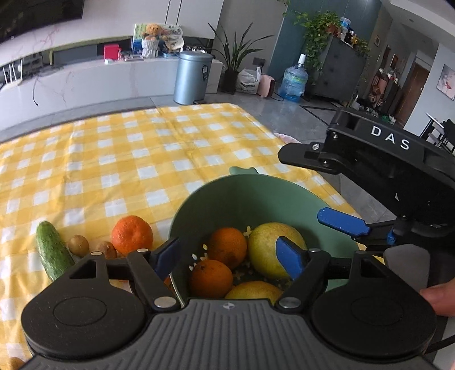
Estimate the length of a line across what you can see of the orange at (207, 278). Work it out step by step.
Actual span ≈ 4.2 cm
Opposite edges: (189, 277), (233, 281)
Apparent span = √((233 - 189)² + (281 - 277)²) = 44 px
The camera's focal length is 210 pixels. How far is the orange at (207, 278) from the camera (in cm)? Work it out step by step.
Distance from the camera = focal length · actual span / apparent span = 210 · 4.2 / 44 = 20.0 cm
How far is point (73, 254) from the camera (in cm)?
19.1
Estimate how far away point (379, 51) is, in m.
2.729
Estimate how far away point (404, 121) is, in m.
3.375
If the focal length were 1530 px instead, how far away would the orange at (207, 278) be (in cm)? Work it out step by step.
Distance from the camera = focal length · actual span / apparent span = 1530 · 4.2 / 44 = 146.0 cm
